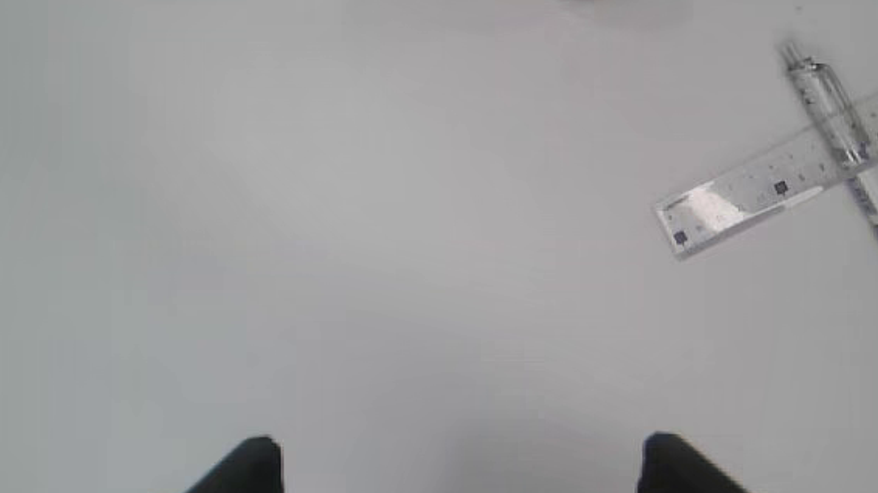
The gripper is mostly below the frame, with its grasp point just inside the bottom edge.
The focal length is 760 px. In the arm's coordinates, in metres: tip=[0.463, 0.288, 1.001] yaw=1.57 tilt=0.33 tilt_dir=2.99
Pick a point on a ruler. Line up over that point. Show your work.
Ruler: pixel (787, 179)
Where the gripper would land: (428, 337)
Error right in the picture ~ 0.164 m
Error up in the picture ~ 0.075 m
Picture right, in the arm's axes = (cos(yaw), sin(yaw)) = (cos(1.57), sin(1.57)) = (0.001, 1.000)
Picture up, in the arm's axes = (-sin(yaw), cos(yaw)) = (-1.000, 0.001)
Move = error right * picture right + error up * picture up = 0.164 * (0.001, 1.000) + 0.075 * (-1.000, 0.001) = (-0.075, 0.164) m
Goal = tip + move = (0.463, 0.288) + (-0.075, 0.164) = (0.388, 0.452) m
Length of the move = sqrt((-0.075)**2 + 0.164**2) = 0.180 m
Lined up already (within 0.02 m)? 0.180 >= 0.02, so no
